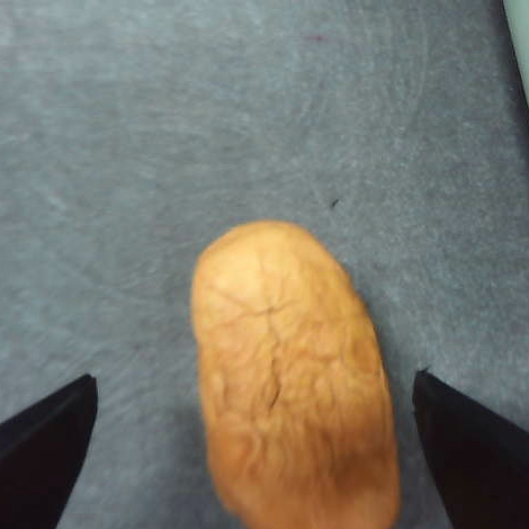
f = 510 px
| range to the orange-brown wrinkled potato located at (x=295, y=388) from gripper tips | 1.0 cm |
